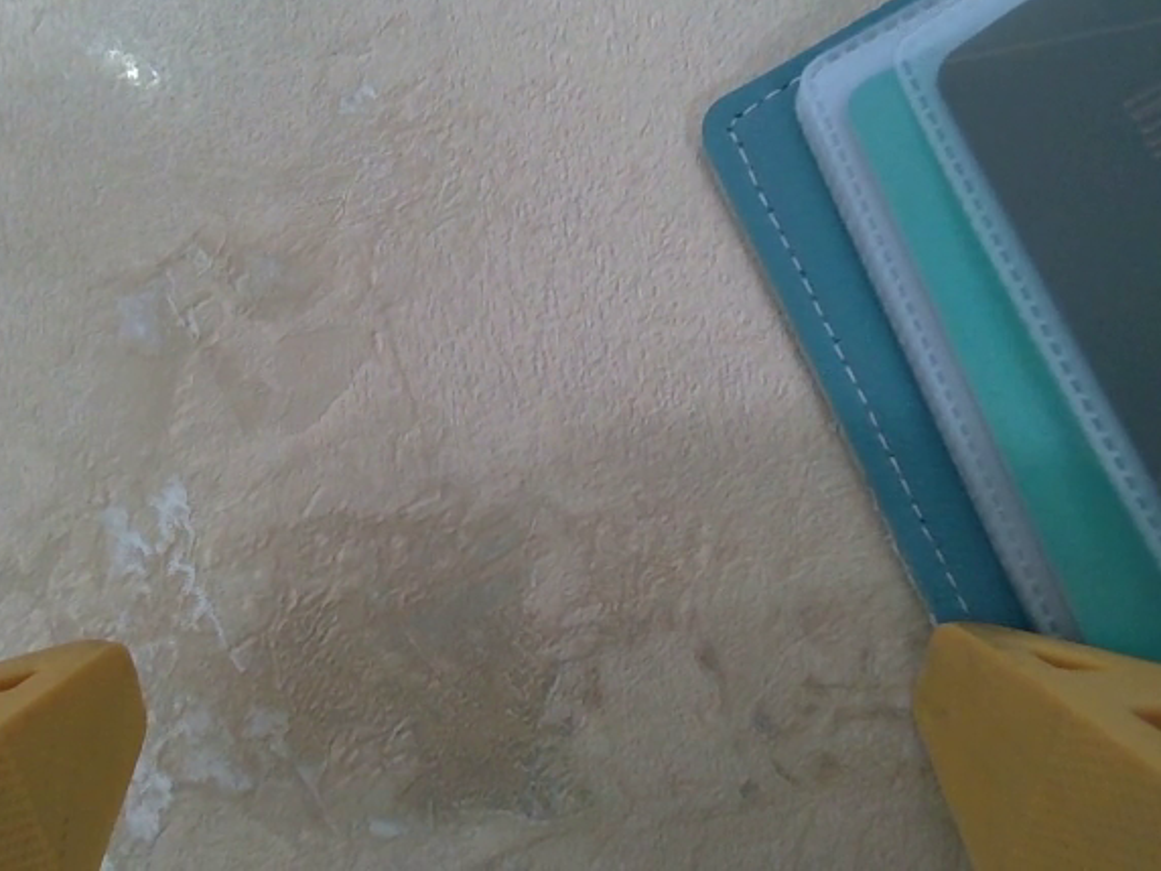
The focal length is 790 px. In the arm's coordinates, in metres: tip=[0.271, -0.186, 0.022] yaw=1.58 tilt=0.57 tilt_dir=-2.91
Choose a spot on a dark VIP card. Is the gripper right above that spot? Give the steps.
Dark VIP card: at (1058, 94)
Spot straight below the gripper: (530, 651)
Offset right in the picture ≈ 0.059 m
Offset up in the picture ≈ 0.064 m
Picture right, in the arm's axes = (cos(yaw), sin(yaw)) = (cos(1.58), sin(1.58)) = (-0.009, 1.000)
Picture up, in the arm's axes = (-sin(yaw), cos(yaw)) = (-1.000, -0.009)
Move = offset right × picture right + offset up × picture up = 0.059 × (-0.009, 1.000) + 0.064 × (-1.000, -0.009) = (-0.065, 0.058) m
Target = tip + move = (0.271, -0.186) + (-0.065, 0.058) = (0.206, -0.128) m
Distance to move = √((-0.065)² + 0.058²) = 0.087 m
Lined up (within 0.02 m)? 0.087 ≥ 0.02, so no
